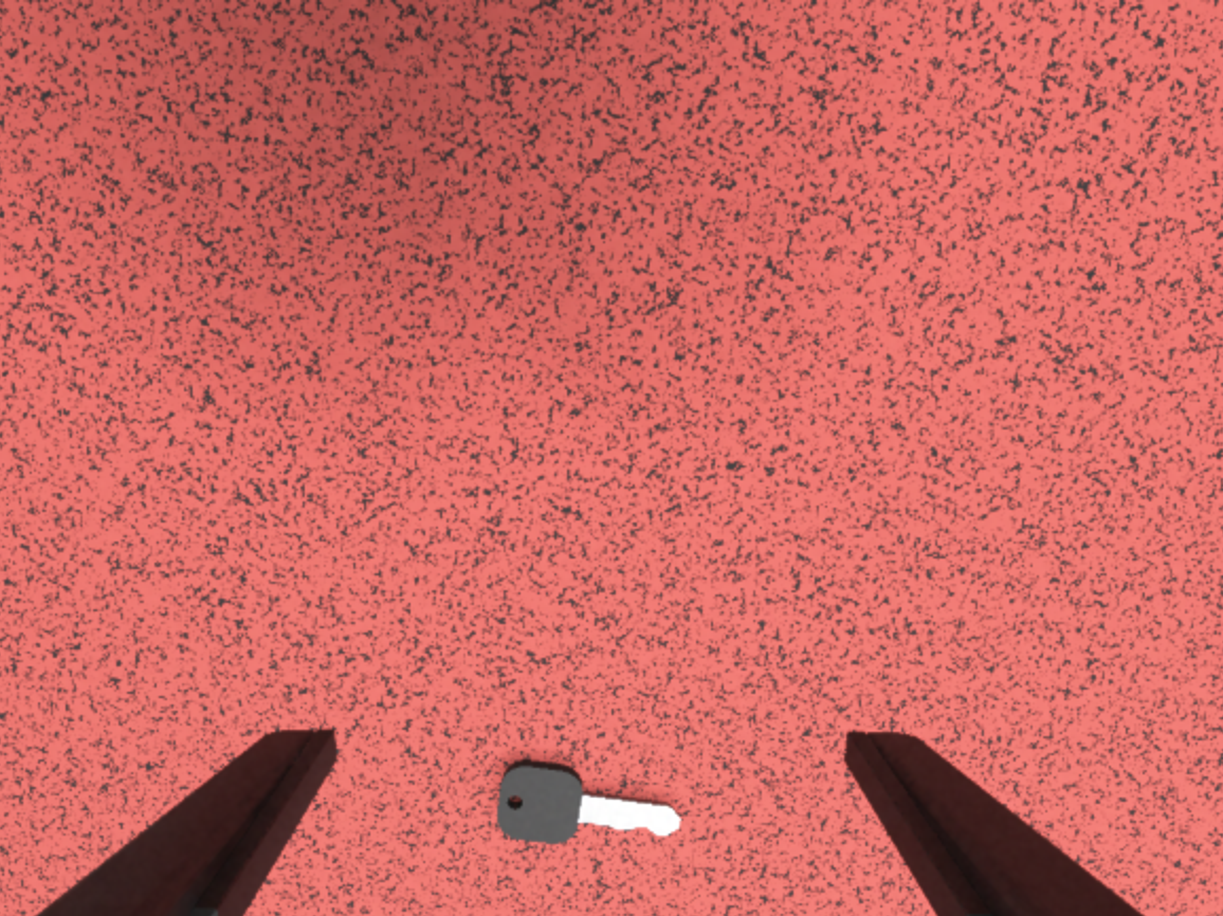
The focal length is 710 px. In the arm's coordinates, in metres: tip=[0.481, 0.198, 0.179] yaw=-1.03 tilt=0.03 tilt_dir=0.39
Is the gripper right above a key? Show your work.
Key: at (570, 804)
Where the gripper would land: (588, 555)
Error right in the image ≈ -0.005 m
Error up in the image ≈ -0.065 m
Image right, in the arm's axes = (cos(yaw), sin(yaw)) = (cos(-1.03), sin(-1.03)) = (0.515, -0.857)
Image up, in the arm's axes = (-sin(yaw), cos(yaw)) = (0.857, 0.515)
Move = error right × image right + error up × image up = -0.005 × (0.515, -0.857) + (-0.065) × (0.857, 0.515) = (-0.058, -0.029) m
Target = tip + move = (0.481, 0.198) + (-0.058, -0.029) = (0.423, 0.169) m
Length of the move = √((-0.058)² + (-0.029)²) = 0.065 m
Lined up (within 0.02 m)? 0.065 ≥ 0.02, so no
